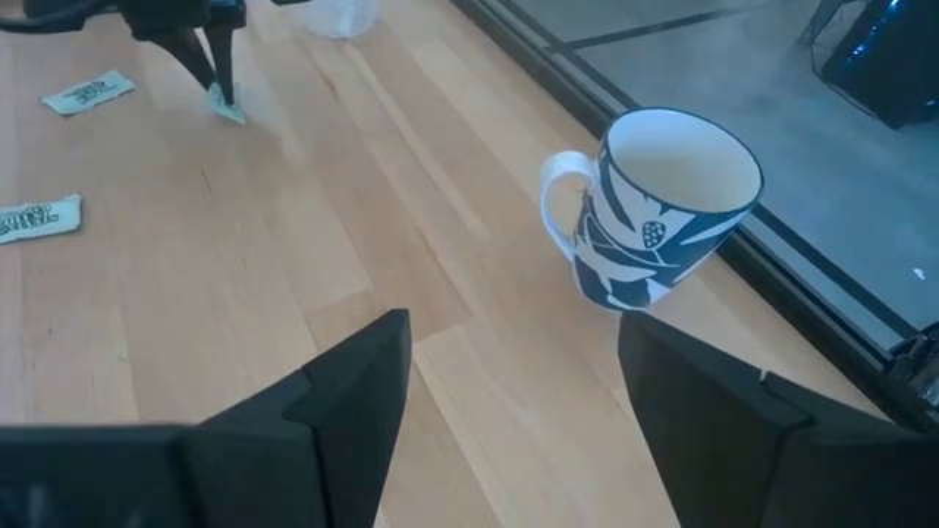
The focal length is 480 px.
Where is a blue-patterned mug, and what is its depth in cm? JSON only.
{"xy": [672, 176], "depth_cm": 29.5}
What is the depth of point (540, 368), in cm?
28.7
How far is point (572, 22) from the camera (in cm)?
269.2
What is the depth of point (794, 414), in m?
0.06
